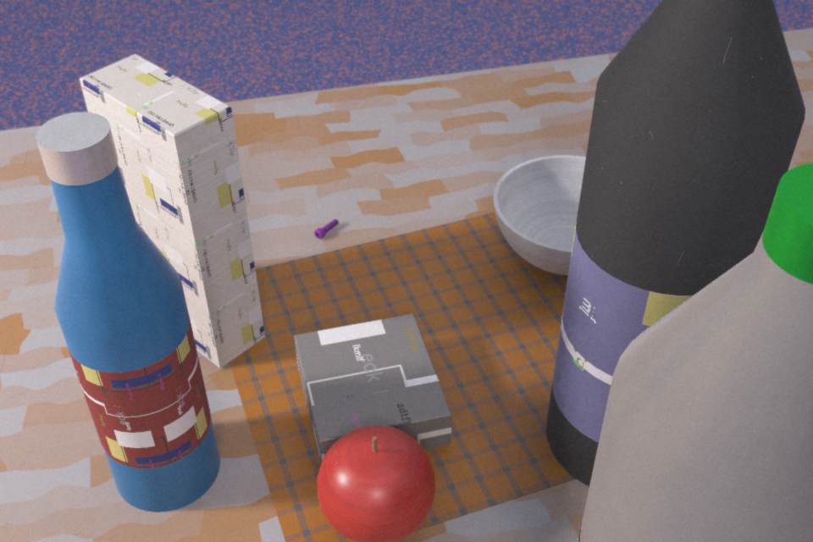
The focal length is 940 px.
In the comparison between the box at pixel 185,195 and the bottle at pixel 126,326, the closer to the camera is the bottle.
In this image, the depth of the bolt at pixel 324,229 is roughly 70.0 centimeters.
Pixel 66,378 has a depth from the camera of 59.8 centimeters.
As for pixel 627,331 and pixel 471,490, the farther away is pixel 471,490.
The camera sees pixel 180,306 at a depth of 45.5 centimeters.
